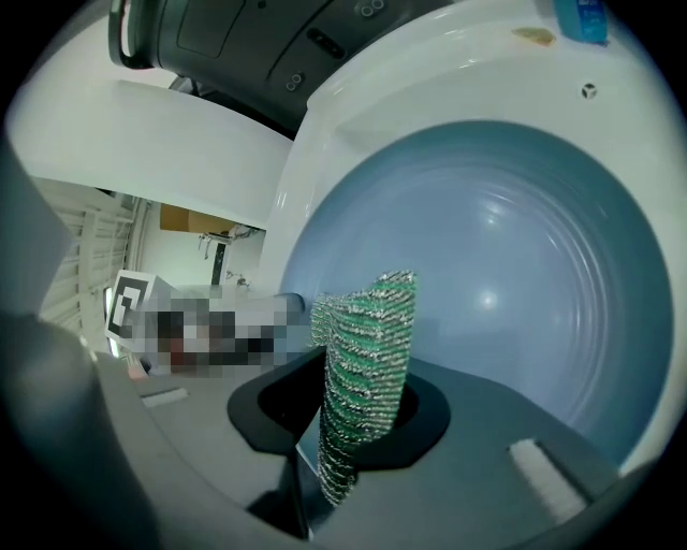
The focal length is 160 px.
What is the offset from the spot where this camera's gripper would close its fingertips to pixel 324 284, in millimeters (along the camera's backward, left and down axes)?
(-48, 12, -38)

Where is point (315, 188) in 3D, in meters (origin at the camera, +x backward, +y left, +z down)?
(-0.177, 0.035, -0.094)

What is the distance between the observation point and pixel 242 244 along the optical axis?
0.59 meters

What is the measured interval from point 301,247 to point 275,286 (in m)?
0.06

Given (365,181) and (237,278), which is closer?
(365,181)

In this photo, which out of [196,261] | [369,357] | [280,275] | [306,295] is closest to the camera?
[369,357]

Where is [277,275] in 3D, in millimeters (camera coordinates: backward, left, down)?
(-185, 80, 8)

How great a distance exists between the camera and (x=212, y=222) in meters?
1.08

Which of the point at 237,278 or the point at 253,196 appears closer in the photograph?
the point at 253,196

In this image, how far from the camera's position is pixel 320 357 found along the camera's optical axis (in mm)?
84

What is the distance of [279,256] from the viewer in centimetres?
18.6

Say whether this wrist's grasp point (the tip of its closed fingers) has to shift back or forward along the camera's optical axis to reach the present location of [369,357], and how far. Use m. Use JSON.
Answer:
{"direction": "back", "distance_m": 0.042}

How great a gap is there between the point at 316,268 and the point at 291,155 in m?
0.18

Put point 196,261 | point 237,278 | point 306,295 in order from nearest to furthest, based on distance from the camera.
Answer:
point 306,295
point 237,278
point 196,261

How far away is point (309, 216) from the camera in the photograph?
17.5cm

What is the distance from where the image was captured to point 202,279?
1.25 meters

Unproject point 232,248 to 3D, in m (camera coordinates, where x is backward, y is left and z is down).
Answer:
(-0.565, 0.446, -0.080)

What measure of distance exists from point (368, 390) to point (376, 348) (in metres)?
0.02

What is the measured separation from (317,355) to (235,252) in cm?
65.8

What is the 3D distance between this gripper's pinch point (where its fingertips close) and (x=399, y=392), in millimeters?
57

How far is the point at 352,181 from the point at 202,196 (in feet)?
1.17

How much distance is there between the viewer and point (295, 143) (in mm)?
206

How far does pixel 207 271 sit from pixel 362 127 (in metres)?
1.70

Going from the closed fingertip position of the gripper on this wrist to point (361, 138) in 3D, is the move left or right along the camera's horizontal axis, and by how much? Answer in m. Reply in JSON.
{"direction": "right", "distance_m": 0.028}

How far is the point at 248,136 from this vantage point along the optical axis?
0.30 metres

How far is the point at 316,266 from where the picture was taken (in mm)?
159
